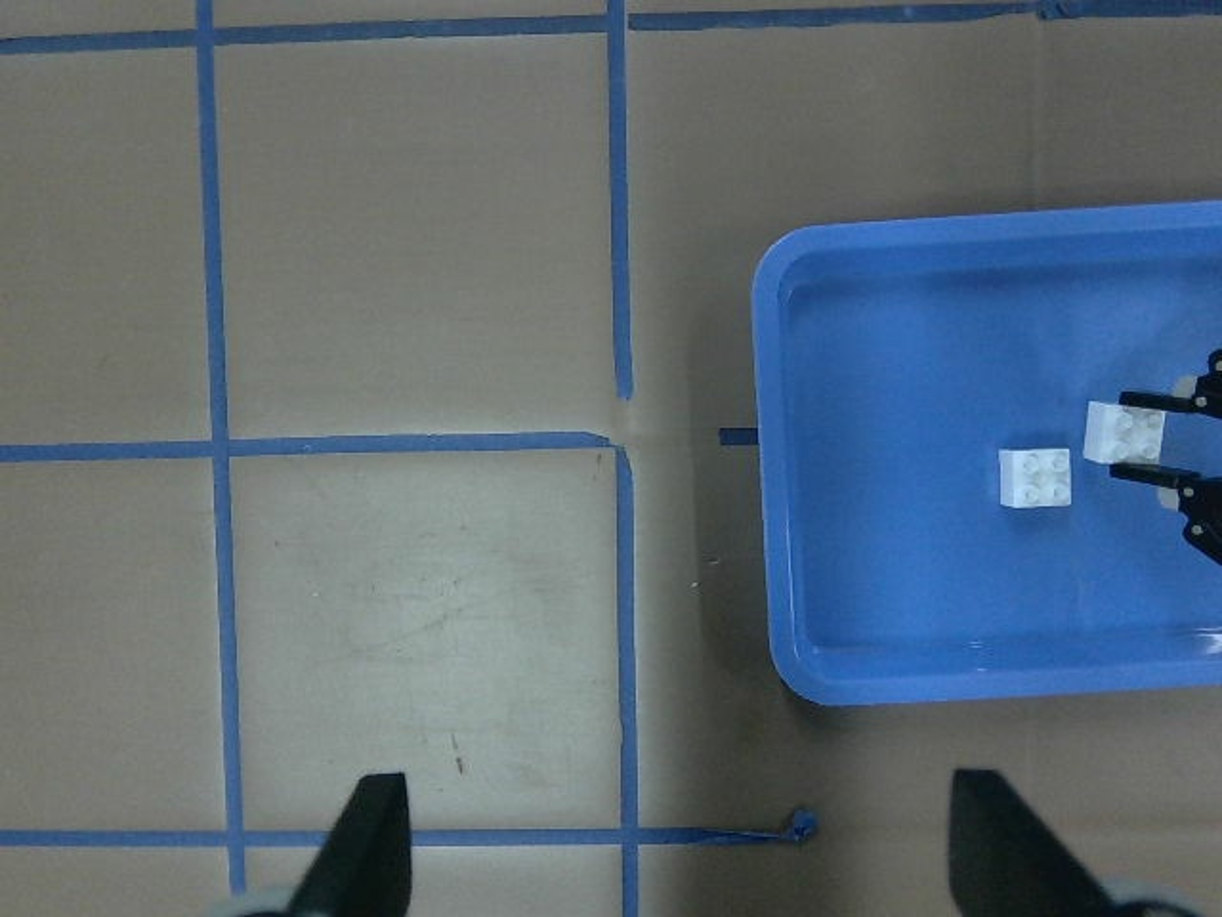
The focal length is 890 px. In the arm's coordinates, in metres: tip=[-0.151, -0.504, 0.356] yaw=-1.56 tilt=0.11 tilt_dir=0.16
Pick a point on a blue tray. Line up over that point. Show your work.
Blue tray: pixel (927, 344)
Going straight down, the gripper lands at: (652, 552)
Gap right in the picture ≈ 0.163 m
Gap up in the picture ≈ 0.119 m
Picture right, in the arm's axes = (cos(yaw), sin(yaw)) = (cos(-1.56), sin(-1.56)) = (0.011, -1.000)
Picture up, in the arm's axes = (-sin(yaw), cos(yaw)) = (1.000, 0.011)
Move = gap right * picture right + gap up * picture up = 0.163 * (0.011, -1.000) + 0.119 * (1.000, 0.011) = (0.121, -0.162) m
Goal = tip + move = (-0.151, -0.504) + (0.121, -0.162) = (-0.030, -0.666) m
Distance to move = sqrt(0.121^2 + (-0.162)^2) = 0.202 m
Lined up before the move (within 0.02 m)? 0.202 >= 0.02, so no
